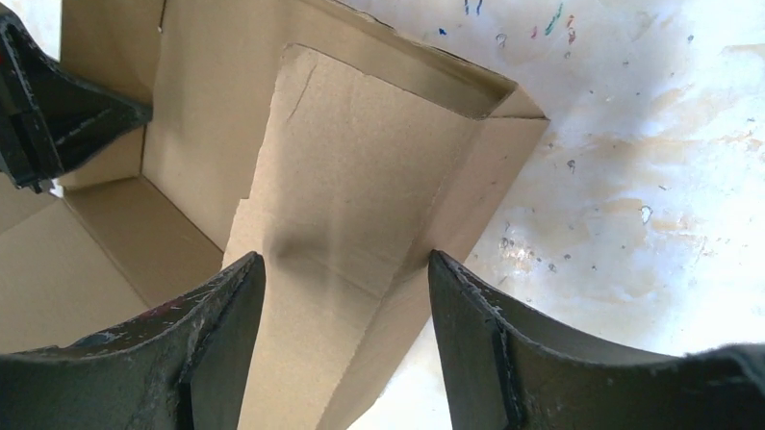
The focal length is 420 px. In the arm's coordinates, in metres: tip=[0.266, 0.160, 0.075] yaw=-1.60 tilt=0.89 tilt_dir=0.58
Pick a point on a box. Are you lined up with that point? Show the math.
Box: at (63, 264)
Spot straight below the gripper: (346, 259)
Offset right in the image ≈ -0.221 m
Offset up in the image ≈ -0.042 m
Image right, in the arm's axes = (cos(yaw), sin(yaw)) = (cos(-1.60), sin(-1.60)) = (-0.029, -1.000)
Image up, in the arm's axes = (-sin(yaw), cos(yaw)) = (1.000, -0.029)
Move = offset right * image right + offset up * image up = -0.221 * (-0.029, -1.000) + (-0.042) * (1.000, -0.029) = (-0.036, 0.222) m
Goal = tip + move = (0.266, 0.160) + (-0.036, 0.222) = (0.230, 0.382) m
Length of the move = sqrt((-0.036)^2 + 0.222^2) = 0.225 m
Lined up (within 0.02 m)? 0.225 >= 0.02, so no
